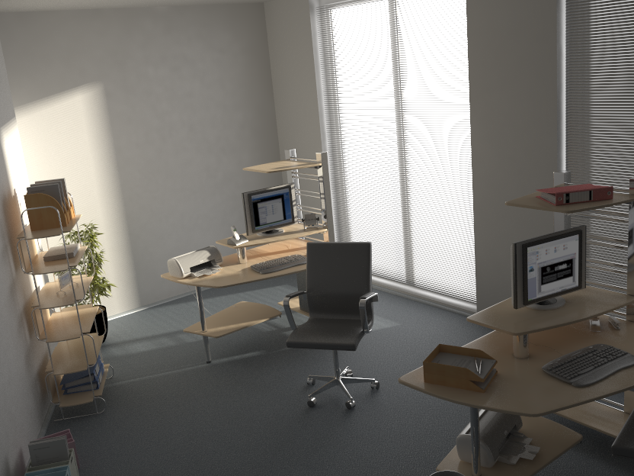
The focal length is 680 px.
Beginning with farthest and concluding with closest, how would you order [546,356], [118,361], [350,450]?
[118,361]
[350,450]
[546,356]

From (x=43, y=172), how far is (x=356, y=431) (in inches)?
150

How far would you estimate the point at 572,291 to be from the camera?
3853 mm

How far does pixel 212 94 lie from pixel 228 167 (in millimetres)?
807

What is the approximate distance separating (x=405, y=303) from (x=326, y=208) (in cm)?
130

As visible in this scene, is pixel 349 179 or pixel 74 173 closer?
pixel 74 173

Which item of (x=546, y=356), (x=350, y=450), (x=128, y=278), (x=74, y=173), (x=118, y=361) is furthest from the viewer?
(x=128, y=278)

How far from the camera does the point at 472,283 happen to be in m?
6.04

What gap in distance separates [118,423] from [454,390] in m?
2.60

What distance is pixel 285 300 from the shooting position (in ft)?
15.3

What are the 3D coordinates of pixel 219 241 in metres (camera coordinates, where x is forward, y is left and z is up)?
(5.91, 0.85, -0.03)

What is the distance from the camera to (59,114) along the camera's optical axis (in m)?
6.23

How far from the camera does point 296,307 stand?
6.28m

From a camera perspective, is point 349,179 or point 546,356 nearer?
point 546,356

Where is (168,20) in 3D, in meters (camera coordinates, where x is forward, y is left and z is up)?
(6.75, 1.49, 2.18)

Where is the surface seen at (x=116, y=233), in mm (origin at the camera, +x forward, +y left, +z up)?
(6752, 2004, 50)

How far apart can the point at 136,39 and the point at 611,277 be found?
15.7 feet

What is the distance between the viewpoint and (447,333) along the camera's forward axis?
5744 mm

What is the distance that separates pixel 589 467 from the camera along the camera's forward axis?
3824 millimetres

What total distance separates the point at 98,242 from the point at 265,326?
5.59 feet

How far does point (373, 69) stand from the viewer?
657cm

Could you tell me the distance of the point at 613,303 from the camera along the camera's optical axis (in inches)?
149
